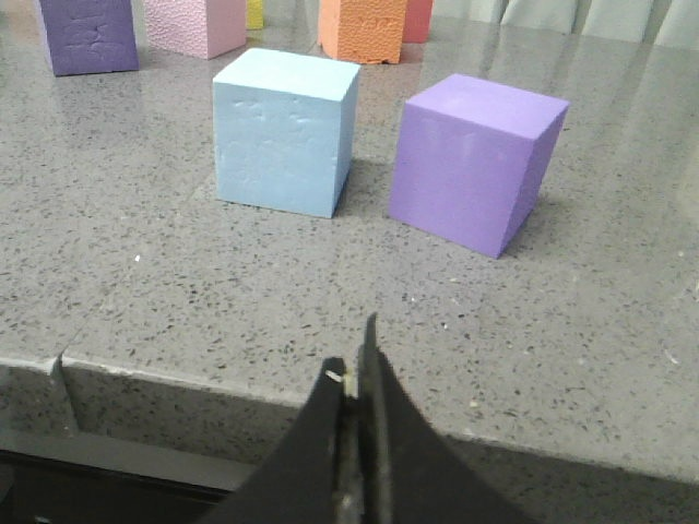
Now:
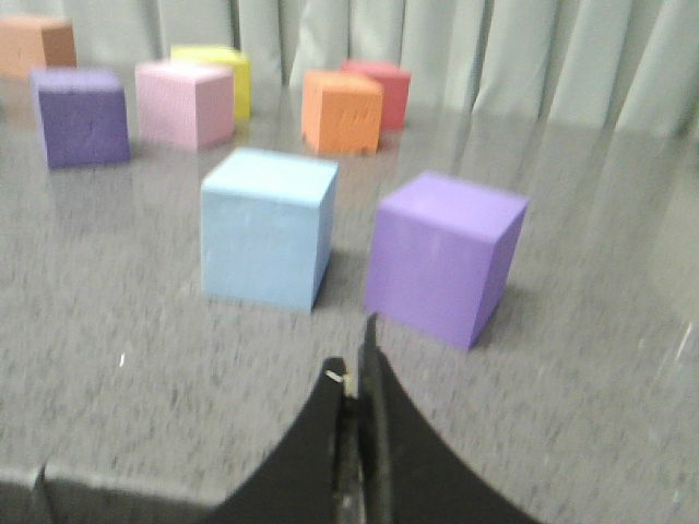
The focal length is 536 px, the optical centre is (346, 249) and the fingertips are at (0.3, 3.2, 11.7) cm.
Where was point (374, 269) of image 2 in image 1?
[398, 175]
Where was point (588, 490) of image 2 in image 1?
[624, 391]
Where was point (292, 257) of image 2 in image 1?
[311, 160]
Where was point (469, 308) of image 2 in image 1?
[501, 213]
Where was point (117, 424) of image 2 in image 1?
[134, 317]
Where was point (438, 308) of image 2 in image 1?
[467, 213]
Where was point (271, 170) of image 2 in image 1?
[288, 67]
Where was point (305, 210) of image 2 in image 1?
[325, 109]
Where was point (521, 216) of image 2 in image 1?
[561, 118]
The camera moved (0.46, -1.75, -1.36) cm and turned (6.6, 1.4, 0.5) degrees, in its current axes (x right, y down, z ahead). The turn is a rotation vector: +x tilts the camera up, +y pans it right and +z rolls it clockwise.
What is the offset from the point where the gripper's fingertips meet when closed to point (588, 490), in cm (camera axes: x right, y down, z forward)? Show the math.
Match in image 1: (624, 391)
Lens distortion: small
Without the rotation = (624, 391) rotated by (-6.6, -1.4, -0.5) degrees = (619, 455)
Parallax in y = 455 - 490 = -35 px
Pixels from centre = 455 - 249 = 206 px
Depth = (focal length * move down - pixels from centre * move ahead) / parallax = (536 * (-1.75) - 206 * (-1.36)) / (-35) = (-938 - (-280.16)) / (-35) = -657.84 / (-35) = 18.8 cm
Right of the camera = (x - centre x) * depth / focal length = (588 - 346) * 18.8 / 536 = 8.5 cm
Down from the camera = (y - centre y) * depth / focal length = (490 - 249) * 18.8 / 536 = 8.5 cm
From the fingertips = (right, down, depth) - fingertips = (8.5, 8.5, 18.8) - (0.3, 3.2, 11.7) = (8.2, 5.3, 7.1) cm
If I closed now, would that point be between the fingertips? no
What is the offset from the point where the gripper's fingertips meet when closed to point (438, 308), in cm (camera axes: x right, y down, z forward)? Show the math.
Match in image 1: (467, 213)
Lens distortion: small
Without the rotation = (467, 213) rotated by (-6.6, -1.4, -0.5) degrees = (453, 274)
Parallax in y = 274 - 308 = -34 px
Pixels from centre = 274 - 249 = 25 px
Depth = (focal length * move down - pixels from centre * move ahead) / parallax = (536 * (-1.75) - 25 * (-1.36)) / (-34) = (-938 - (-34)) / (-34) = -904 / (-34) = 26.6 cm
Right of the camera = (x - centre x) * depth / focal length = (438 - 346) * 26.6 / 536 = 4.6 cm
Down from the camera = (y - centre y) * depth / focal length = (308 - 249) * 26.6 / 536 = 2.9 cm
From the fingertips = (right, down, depth) - fingertips = (4.6, 2.9, 26.6) - (0.3, 3.2, 11.7) = (4.3, -0.3, 14.9) cm
If I closed now, would that point be between the fingertips? no
